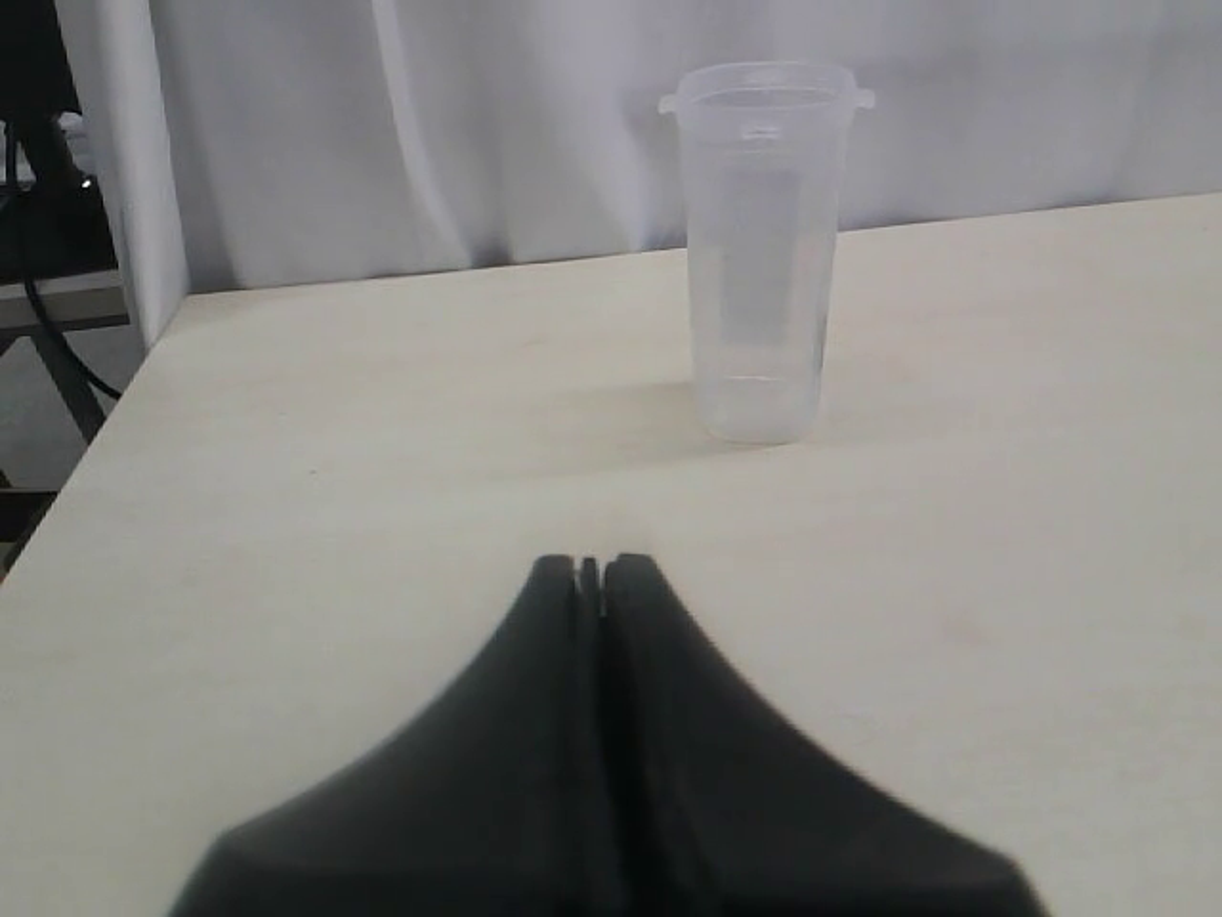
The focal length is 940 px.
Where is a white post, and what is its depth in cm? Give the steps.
Position in the image: (125, 153)
Edges: (97, 176), (171, 159)
Span in pixels = √((171 - 97)² + (176 - 159)²) = 76 px
Real span ≈ 4.6 cm
Depth = focal length · real span / span in pixels = 940 · 4.6 / 76 = 56.9 cm
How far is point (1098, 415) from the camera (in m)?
0.472
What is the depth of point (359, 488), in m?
0.460
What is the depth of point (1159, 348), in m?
0.520
